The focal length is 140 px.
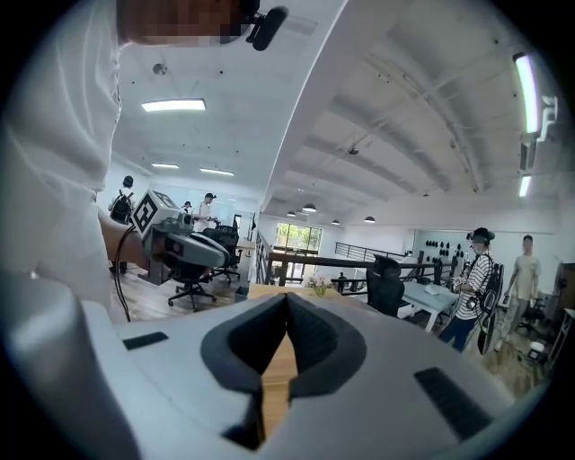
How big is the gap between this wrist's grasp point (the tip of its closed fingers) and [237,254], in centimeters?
294.0

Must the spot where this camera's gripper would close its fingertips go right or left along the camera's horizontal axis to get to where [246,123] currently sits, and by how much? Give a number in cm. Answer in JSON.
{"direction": "left", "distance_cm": 100.2}

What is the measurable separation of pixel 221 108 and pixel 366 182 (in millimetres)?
5366

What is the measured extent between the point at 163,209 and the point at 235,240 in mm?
2475

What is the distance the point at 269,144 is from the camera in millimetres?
3604

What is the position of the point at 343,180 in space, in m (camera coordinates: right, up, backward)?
(2.219, 1.894, -4.954)

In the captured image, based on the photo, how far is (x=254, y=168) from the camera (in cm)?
513.1

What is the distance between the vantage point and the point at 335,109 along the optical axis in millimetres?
1972

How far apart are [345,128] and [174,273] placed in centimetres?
360.6

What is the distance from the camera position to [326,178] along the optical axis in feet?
15.80

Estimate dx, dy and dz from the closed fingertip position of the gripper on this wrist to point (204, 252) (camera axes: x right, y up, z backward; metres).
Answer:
(-0.116, 0.018, -0.074)

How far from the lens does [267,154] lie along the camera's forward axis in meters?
4.22

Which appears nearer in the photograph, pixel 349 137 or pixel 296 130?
pixel 296 130

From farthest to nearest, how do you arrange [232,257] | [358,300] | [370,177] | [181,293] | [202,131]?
[370,177] > [202,131] > [232,257] > [181,293] > [358,300]

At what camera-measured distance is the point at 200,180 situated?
16.526 feet

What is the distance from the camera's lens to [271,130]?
301.2cm

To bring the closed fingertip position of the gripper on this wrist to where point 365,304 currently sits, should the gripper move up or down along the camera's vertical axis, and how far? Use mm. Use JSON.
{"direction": "down", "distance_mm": 281}

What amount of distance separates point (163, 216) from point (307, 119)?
119.1 centimetres

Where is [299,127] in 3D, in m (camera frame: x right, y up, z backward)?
(0.108, 0.885, -1.024)

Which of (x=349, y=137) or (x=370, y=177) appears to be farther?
(x=370, y=177)

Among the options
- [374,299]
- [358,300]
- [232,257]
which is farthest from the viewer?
[232,257]

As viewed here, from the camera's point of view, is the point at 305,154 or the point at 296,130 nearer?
the point at 296,130

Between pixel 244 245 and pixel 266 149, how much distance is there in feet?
10.05

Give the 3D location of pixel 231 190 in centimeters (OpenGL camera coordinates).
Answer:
(-235.3, 160.5, -535.5)

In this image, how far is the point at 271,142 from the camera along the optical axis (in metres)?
3.50

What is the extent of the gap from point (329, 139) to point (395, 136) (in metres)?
1.60

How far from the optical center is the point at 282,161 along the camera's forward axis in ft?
5.61
